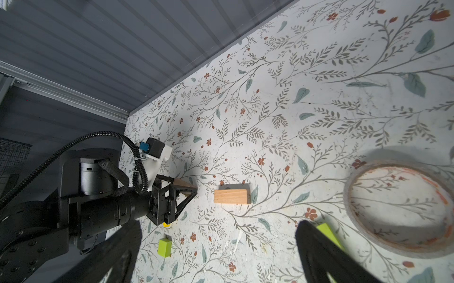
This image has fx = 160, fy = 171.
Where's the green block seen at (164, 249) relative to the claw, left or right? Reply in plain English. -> Going by the photo, left.
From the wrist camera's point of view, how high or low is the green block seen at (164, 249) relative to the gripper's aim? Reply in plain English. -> Target offset 11.6 inches down.
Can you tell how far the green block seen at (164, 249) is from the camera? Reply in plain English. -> Somewhere near 14.6 inches.
